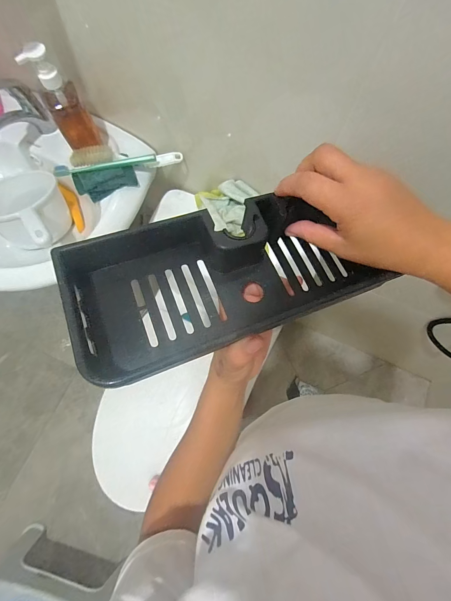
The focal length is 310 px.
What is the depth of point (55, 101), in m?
0.491
